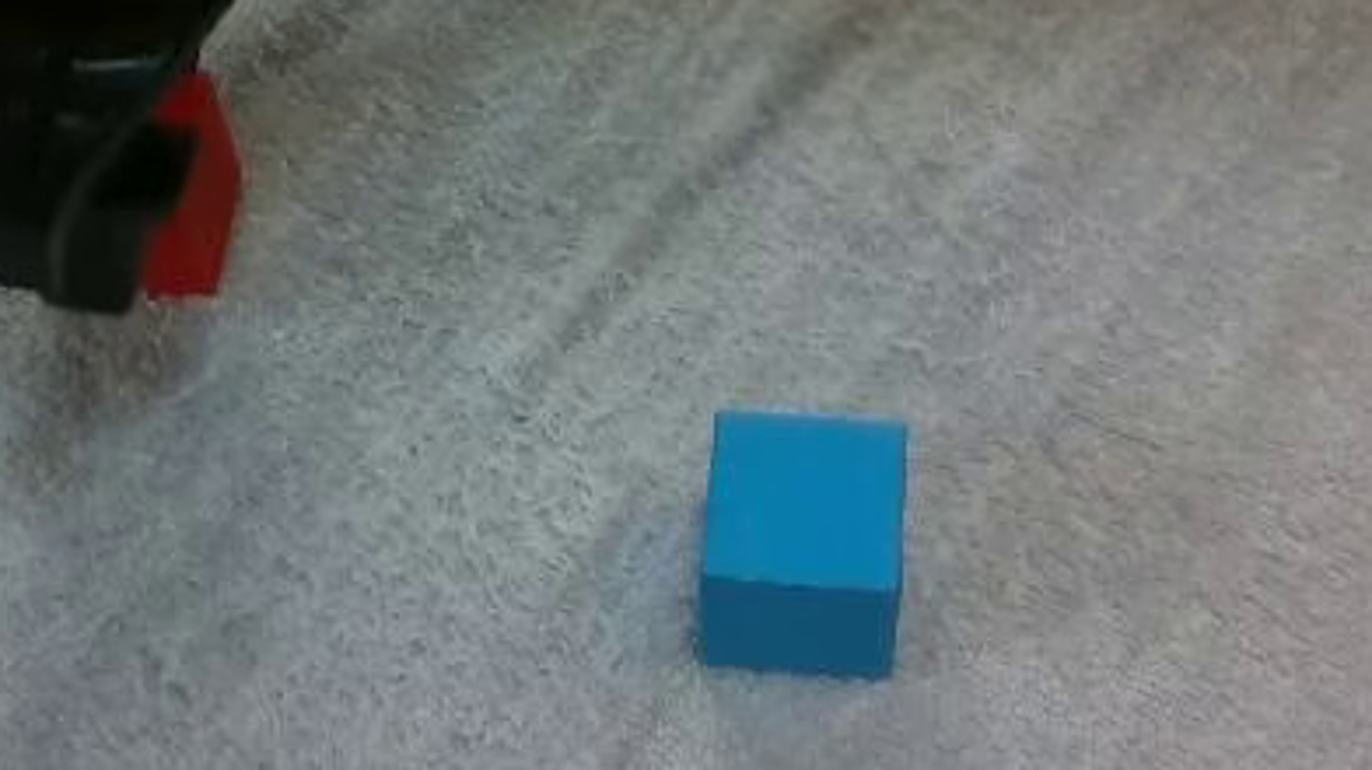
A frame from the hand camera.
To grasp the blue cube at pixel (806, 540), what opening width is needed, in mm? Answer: Approx. 39 mm
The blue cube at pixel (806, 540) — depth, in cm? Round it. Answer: Approx. 42 cm
